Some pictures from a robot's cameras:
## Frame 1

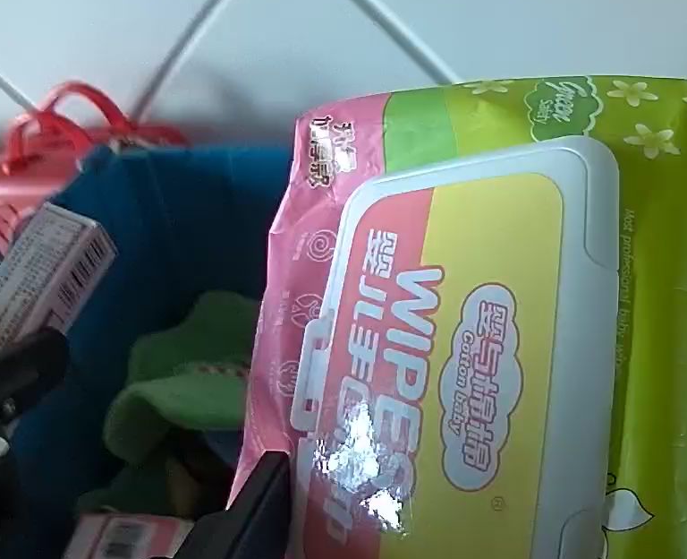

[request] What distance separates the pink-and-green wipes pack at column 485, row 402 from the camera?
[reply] Somewhere near 85 mm.
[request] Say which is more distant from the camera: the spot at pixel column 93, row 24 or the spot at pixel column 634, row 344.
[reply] It's the spot at pixel column 93, row 24.
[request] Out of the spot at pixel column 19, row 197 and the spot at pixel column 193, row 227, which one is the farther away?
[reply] Probably the spot at pixel column 19, row 197.
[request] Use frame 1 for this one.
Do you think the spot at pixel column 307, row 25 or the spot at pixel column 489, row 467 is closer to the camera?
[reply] the spot at pixel column 489, row 467
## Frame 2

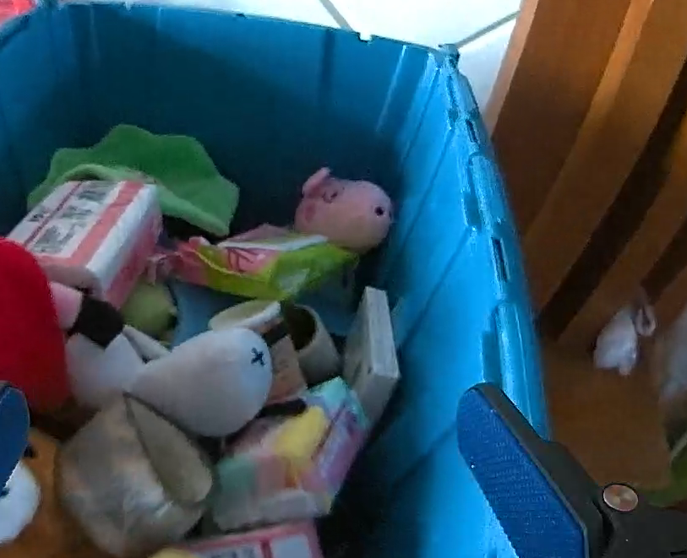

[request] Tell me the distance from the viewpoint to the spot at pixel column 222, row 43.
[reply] 437 mm.
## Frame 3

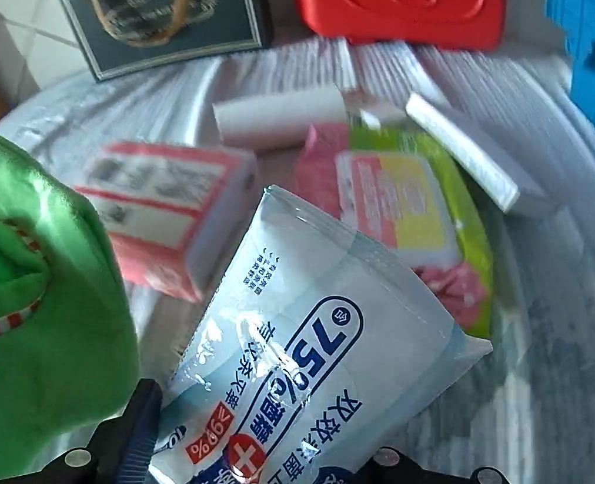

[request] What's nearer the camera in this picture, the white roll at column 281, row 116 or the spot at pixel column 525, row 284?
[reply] The spot at pixel column 525, row 284, it seems.
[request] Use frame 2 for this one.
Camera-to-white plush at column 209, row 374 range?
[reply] About 267 mm from the camera.
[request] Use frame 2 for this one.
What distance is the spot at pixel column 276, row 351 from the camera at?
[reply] I'd estimate 325 mm.
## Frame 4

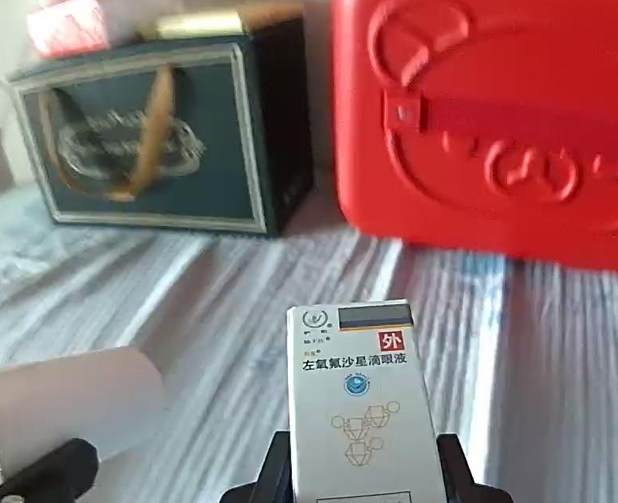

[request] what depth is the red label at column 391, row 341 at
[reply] 111 mm or so.
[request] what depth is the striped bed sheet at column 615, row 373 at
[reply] Its depth is about 267 mm.
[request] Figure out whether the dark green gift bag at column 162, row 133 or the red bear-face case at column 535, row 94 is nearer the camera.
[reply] The red bear-face case is nearer.
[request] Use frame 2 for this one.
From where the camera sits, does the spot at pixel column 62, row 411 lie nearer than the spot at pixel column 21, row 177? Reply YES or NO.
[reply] YES
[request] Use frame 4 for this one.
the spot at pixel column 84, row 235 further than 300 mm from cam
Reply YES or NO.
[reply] YES
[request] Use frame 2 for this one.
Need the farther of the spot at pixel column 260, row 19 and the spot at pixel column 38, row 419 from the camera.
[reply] The spot at pixel column 260, row 19, I'd say.
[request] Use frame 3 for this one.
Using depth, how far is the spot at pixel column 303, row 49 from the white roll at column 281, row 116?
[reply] Roughly 248 mm in a straight line.
